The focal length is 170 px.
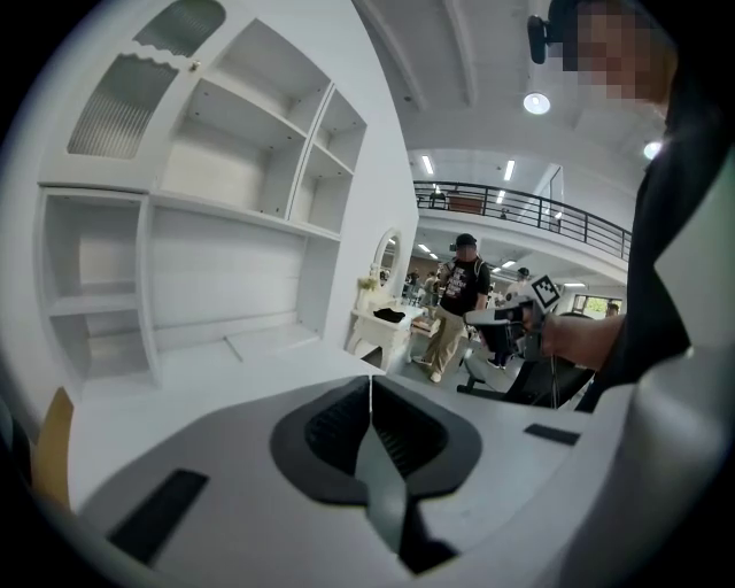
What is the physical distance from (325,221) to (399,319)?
988 millimetres

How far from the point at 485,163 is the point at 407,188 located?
4.26 m

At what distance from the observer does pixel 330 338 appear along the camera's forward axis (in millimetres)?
1331

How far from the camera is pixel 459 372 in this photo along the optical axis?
2253 mm

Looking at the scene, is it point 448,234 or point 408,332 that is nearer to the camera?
point 408,332

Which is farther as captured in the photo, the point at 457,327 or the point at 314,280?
the point at 457,327

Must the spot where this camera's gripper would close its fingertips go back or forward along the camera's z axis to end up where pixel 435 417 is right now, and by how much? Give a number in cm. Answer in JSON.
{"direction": "back", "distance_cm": 5.3}

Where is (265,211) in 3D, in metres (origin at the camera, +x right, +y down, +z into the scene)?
(-0.390, -0.316, 0.569)

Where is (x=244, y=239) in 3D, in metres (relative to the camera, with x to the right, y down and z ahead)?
(-0.511, -0.227, 0.607)

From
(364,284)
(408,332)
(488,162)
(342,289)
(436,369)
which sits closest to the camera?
(342,289)

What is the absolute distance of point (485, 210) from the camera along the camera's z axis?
11.050 feet

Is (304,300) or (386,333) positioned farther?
(386,333)

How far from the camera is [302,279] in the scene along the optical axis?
90.7 cm

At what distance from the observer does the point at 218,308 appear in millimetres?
583

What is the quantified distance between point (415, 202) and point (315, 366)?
7.444ft

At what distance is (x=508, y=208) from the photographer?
3197 mm

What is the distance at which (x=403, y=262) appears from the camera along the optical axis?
225.8 cm

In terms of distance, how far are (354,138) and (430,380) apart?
2.38 meters

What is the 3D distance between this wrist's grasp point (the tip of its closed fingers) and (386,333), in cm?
128.3

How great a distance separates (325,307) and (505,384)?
2.92 m

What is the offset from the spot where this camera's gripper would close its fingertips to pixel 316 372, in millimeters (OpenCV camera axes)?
(-203, 243, 497)

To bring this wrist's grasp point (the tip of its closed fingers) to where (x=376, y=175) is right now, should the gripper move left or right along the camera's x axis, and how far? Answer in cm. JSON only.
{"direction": "right", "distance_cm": 5.6}

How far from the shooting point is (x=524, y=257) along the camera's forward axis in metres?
3.66

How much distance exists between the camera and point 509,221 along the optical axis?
3.02 m

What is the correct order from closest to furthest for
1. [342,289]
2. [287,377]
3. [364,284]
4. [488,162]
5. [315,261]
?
[287,377] < [315,261] < [342,289] < [364,284] < [488,162]

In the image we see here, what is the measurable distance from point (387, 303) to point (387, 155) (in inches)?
55.26

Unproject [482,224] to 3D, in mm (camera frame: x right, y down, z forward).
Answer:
(2560, -1564, 3299)
